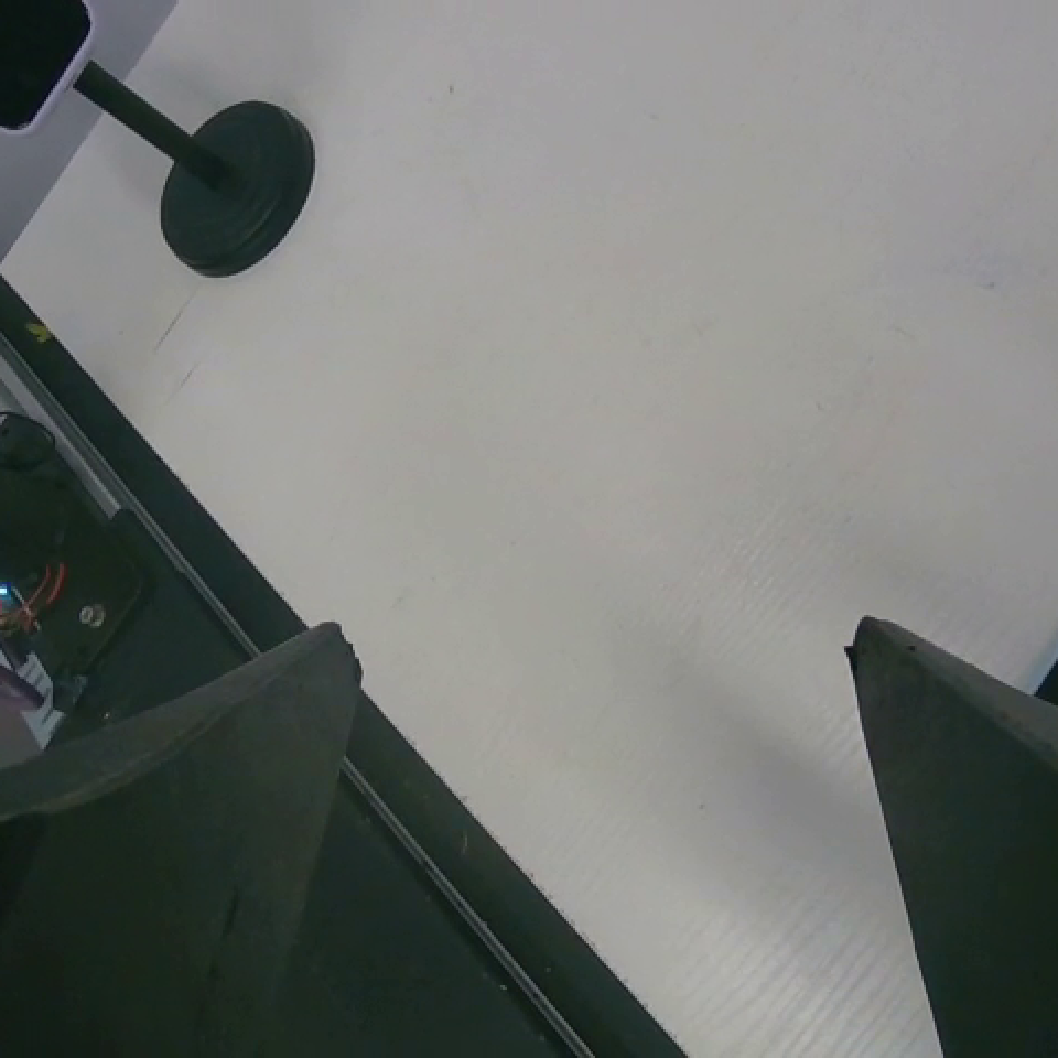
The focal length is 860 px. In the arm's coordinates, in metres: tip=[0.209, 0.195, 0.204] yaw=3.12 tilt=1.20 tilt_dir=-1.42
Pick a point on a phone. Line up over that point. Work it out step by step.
Phone: pixel (5, 56)
Where the gripper would land: (817, 718)
Error right in the image ~ -0.315 m
Error up in the image ~ 0.294 m
Image right, in the arm's axes = (cos(yaw), sin(yaw)) = (cos(3.12), sin(3.12)) = (-1.000, 0.022)
Image up, in the arm's axes = (-sin(yaw), cos(yaw)) = (-0.022, -1.000)
Move = error right * image right + error up * image up = -0.315 * (-1.000, 0.022) + 0.294 * (-0.022, -1.000) = (0.309, -0.301) m
Goal = tip + move = (0.209, 0.195) + (0.309, -0.301) = (0.518, -0.106) m
Distance to move = sqrt(0.309**2 + (-0.301)**2) = 0.431 m
Already lined up (within 0.02 m)? 0.431 >= 0.02, so no
